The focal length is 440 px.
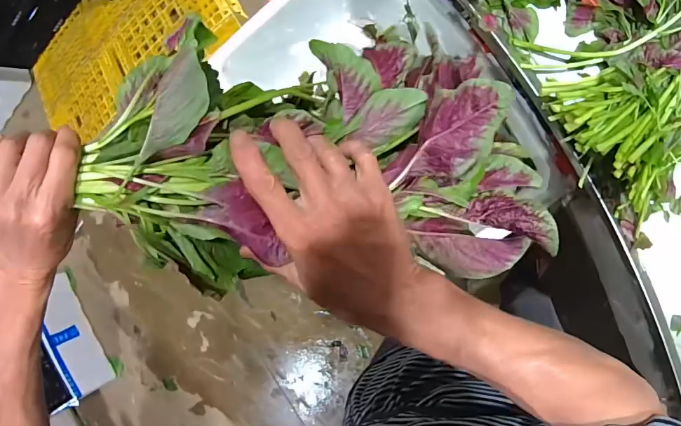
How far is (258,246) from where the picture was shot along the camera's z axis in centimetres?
27.4

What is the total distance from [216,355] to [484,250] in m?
1.463

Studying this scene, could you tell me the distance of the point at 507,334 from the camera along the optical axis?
0.262 metres

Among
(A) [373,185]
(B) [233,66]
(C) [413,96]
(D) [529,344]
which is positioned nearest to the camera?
(D) [529,344]

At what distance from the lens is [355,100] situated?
36.4 centimetres

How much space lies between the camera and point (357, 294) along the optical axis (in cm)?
27.8

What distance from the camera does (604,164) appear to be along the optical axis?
435mm

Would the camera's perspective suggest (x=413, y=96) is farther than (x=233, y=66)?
No

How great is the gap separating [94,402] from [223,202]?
2.195 m

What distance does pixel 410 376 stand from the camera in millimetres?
422

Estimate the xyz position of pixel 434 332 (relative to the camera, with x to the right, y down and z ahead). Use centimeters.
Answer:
(6.0, 7.6, 26.8)

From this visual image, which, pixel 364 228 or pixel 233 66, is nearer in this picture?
pixel 364 228

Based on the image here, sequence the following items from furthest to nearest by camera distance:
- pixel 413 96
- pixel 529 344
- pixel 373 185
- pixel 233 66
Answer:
pixel 233 66 → pixel 413 96 → pixel 373 185 → pixel 529 344

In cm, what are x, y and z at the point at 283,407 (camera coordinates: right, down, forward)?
(-22.3, 74.4, 154.5)

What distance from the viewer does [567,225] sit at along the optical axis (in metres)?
1.123

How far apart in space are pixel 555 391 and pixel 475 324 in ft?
0.246

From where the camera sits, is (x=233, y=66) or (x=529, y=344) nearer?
(x=529, y=344)

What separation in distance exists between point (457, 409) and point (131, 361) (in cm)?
178.2

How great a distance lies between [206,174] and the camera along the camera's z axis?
27.1 cm

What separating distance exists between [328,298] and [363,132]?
5.59 inches

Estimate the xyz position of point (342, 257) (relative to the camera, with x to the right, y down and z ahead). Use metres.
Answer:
(0.001, 0.028, 0.273)

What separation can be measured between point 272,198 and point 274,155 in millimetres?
38

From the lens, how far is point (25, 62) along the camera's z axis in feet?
5.571
